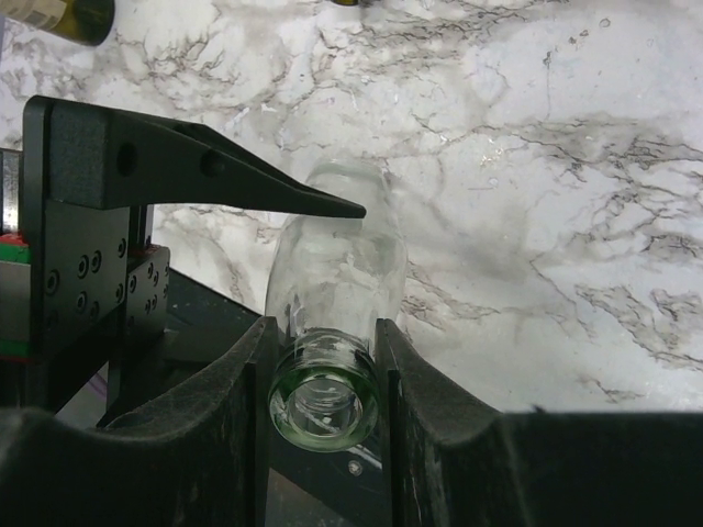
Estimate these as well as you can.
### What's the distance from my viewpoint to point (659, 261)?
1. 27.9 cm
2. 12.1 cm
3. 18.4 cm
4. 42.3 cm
1.

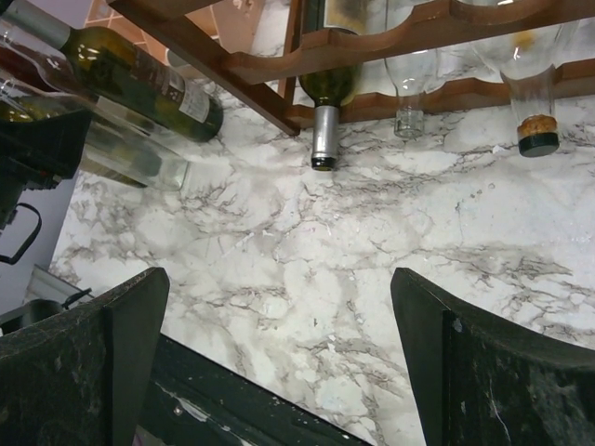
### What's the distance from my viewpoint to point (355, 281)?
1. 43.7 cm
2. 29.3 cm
1.

